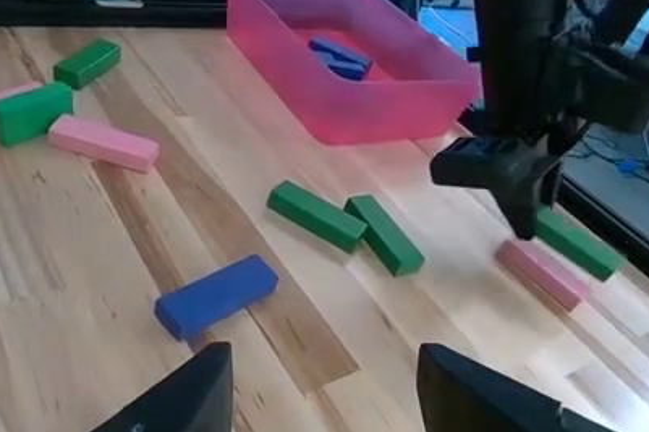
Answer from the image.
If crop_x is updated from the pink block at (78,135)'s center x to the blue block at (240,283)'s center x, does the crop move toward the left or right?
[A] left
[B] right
B
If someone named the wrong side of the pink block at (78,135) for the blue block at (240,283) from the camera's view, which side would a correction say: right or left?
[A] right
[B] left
A
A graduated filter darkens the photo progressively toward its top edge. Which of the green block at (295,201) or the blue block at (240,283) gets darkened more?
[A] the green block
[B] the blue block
A
